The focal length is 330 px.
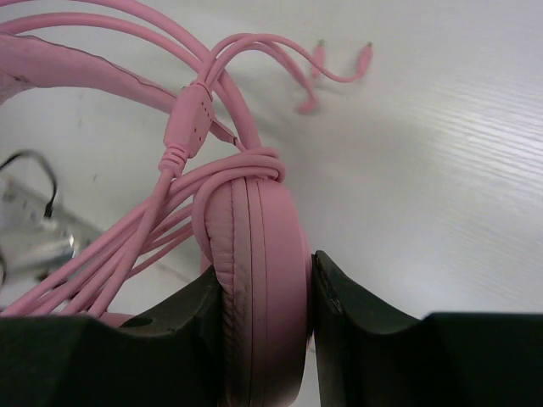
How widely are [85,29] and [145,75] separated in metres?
0.096

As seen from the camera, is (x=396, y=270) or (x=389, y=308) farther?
(x=396, y=270)

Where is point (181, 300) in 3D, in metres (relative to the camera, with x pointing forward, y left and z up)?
(0.089, 0.025, -0.025)

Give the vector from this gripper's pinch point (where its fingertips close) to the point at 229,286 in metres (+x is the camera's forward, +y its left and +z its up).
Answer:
(-0.046, 0.012, -0.002)

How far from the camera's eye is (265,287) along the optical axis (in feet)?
0.335

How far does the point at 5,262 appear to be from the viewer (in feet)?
1.157

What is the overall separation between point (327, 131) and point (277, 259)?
7.41 inches

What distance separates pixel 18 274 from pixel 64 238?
58mm

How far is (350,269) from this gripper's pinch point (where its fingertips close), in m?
0.156

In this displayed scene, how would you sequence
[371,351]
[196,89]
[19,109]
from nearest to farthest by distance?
[371,351] → [196,89] → [19,109]

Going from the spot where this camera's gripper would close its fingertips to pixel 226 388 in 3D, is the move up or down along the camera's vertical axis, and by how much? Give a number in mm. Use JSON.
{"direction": "down", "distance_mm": 33}

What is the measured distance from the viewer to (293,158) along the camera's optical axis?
28.8 cm

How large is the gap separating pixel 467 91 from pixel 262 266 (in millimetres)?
211

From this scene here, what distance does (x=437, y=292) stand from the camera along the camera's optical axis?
0.262 meters

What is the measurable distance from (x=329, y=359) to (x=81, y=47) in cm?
41.4

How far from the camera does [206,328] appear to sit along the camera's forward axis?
0.081 meters

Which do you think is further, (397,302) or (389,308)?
(397,302)

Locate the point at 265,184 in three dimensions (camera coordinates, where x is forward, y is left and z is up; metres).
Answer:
(0.120, 0.003, 0.008)

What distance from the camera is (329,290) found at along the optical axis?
0.096 meters

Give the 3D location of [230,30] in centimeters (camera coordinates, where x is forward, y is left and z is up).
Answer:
(29.0, 4.0, 15.4)

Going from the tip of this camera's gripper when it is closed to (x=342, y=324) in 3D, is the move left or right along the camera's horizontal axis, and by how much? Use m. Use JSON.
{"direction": "right", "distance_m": 0.017}

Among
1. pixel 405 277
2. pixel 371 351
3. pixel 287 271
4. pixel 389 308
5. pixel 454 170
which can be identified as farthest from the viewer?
pixel 405 277

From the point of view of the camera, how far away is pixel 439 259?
25.7 centimetres

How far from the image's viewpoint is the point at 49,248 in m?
0.392

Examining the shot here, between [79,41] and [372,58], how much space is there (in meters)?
0.315

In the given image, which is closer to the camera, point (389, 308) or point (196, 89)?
point (389, 308)

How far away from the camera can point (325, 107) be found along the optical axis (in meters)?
0.270
